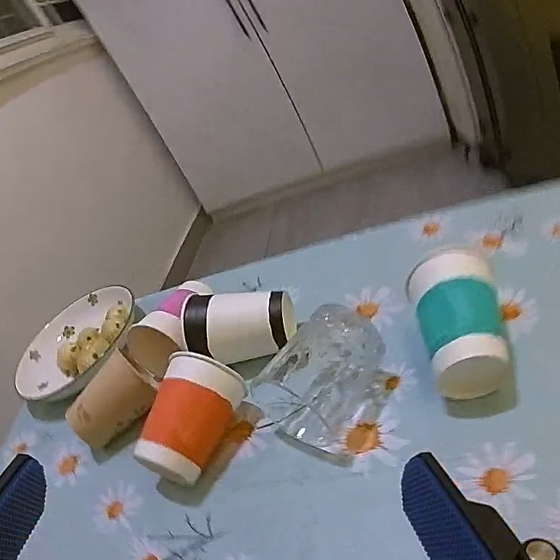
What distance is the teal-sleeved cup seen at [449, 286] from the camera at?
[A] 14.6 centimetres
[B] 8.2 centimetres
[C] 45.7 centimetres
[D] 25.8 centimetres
D
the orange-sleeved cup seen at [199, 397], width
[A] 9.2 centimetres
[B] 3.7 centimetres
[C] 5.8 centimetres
C
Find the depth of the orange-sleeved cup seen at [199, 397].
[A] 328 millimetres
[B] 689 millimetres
A
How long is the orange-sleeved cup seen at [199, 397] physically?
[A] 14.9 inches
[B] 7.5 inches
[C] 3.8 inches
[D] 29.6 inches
C
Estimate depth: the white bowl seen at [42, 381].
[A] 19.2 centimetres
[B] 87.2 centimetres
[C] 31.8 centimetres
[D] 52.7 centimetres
D
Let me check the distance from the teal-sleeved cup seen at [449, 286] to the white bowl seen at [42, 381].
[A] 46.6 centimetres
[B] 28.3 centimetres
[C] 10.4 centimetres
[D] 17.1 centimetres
A
